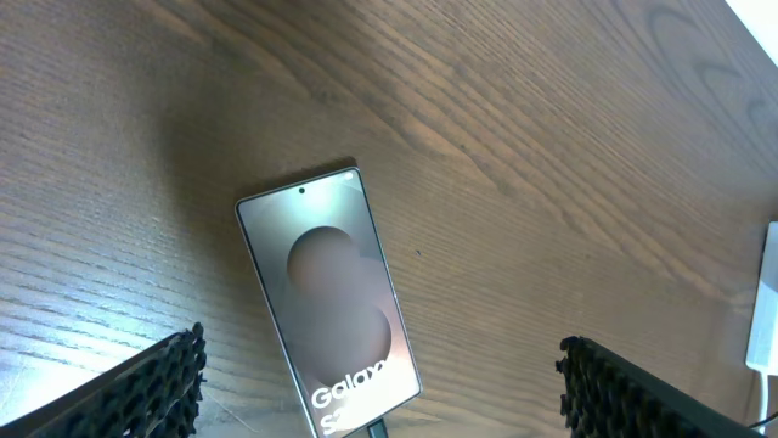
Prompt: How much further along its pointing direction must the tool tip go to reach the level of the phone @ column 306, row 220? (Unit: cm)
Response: 13.8 cm

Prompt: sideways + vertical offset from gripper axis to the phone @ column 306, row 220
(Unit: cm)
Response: Left: 5.0 cm and down: 3.1 cm

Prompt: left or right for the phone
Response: Left

